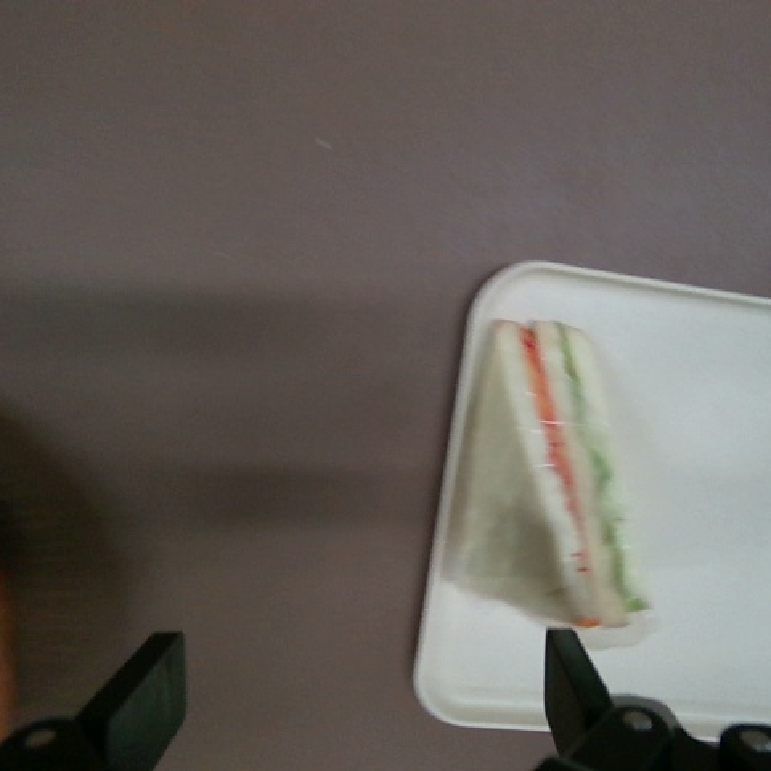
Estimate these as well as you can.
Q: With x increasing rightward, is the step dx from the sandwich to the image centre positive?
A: No.
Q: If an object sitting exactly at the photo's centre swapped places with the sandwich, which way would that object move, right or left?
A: Right.
